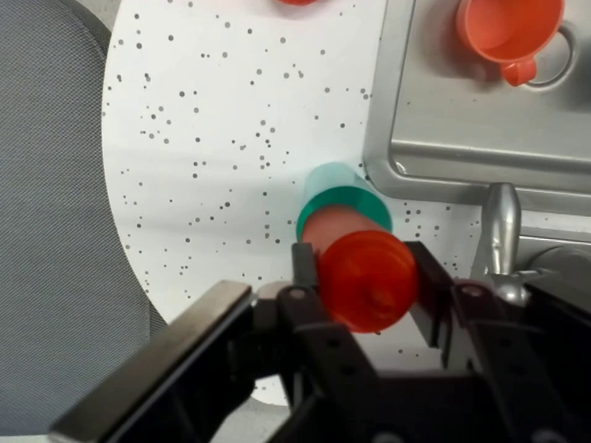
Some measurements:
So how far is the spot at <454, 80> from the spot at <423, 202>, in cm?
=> 10.1 centimeters
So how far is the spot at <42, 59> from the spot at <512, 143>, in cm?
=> 36.7 centimeters
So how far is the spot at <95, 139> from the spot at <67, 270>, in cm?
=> 12.8 centimeters
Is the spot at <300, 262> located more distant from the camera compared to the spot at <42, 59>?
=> no
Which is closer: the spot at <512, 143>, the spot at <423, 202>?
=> the spot at <423, 202>
